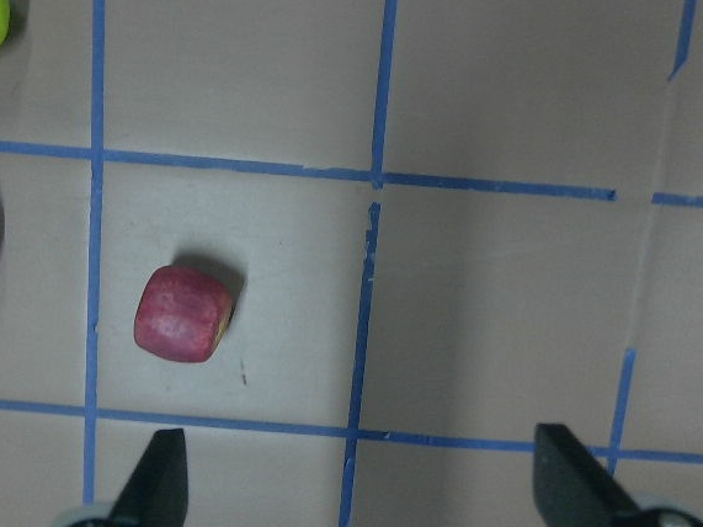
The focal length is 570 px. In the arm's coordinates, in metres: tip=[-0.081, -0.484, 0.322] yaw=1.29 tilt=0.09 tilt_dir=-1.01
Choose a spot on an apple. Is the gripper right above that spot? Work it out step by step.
Apple: at (184, 310)
Going straight down, the gripper lands at: (351, 231)
Gap right in the image ≈ -0.131 m
Gap up in the image ≈ -0.049 m
Image right, in the arm's axes = (cos(yaw), sin(yaw)) = (cos(1.29), sin(1.29)) = (0.277, 0.961)
Image up, in the arm's axes = (-sin(yaw), cos(yaw)) = (-0.961, 0.277)
Move = gap right × image right + gap up × image up = -0.131 × (0.277, 0.961) + (-0.049) × (-0.961, 0.277) = (0.011, -0.139) m
Target = tip + move = (-0.081, -0.484) + (0.011, -0.139) = (-0.070, -0.623) m
Length of the move = √(0.011² + (-0.139)²) = 0.139 m
Lined up (within 0.02 m)? 0.139 ≥ 0.02, so no
